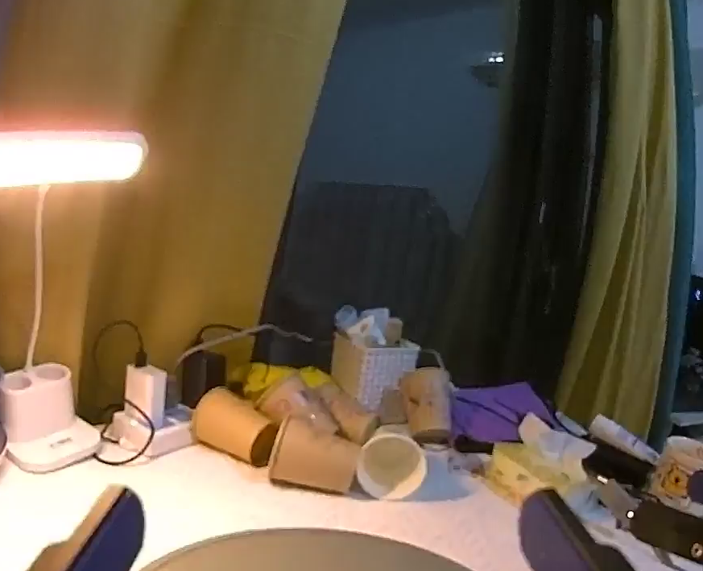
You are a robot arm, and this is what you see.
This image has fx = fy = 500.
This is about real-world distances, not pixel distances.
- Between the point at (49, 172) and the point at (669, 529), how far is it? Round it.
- 44 cm
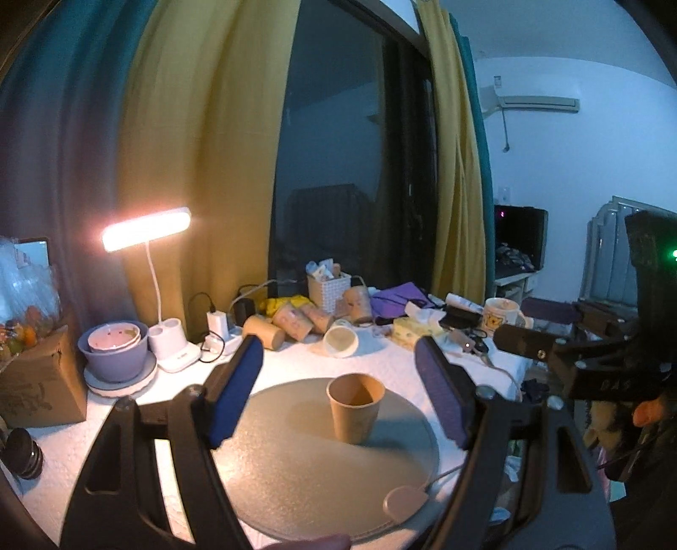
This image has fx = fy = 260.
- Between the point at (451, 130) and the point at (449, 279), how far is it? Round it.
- 77 cm
